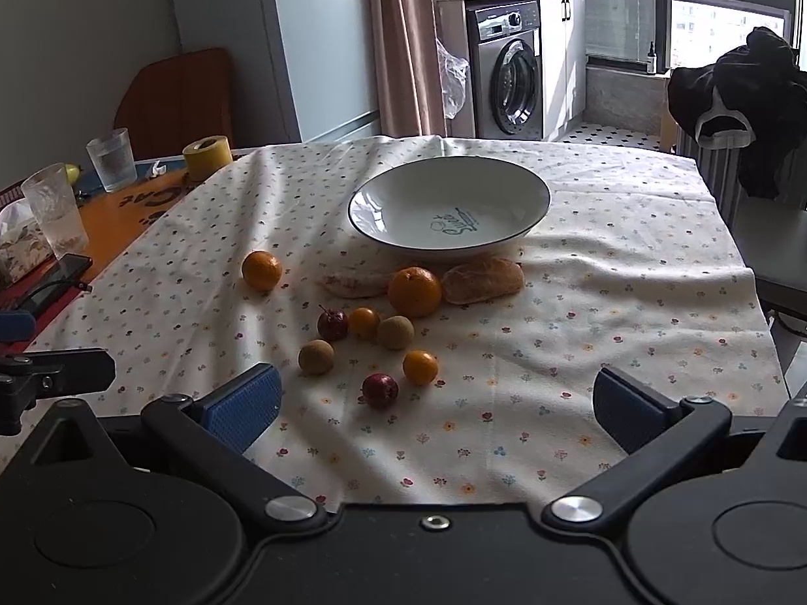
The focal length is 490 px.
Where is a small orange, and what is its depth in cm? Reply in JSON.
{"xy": [415, 290], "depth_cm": 39.0}
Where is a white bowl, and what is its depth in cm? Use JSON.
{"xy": [437, 208], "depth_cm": 54.4}
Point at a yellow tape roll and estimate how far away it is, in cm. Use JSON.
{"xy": [205, 155], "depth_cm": 71.1}
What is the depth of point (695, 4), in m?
2.271
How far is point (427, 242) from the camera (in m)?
0.490
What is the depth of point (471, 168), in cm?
56.8
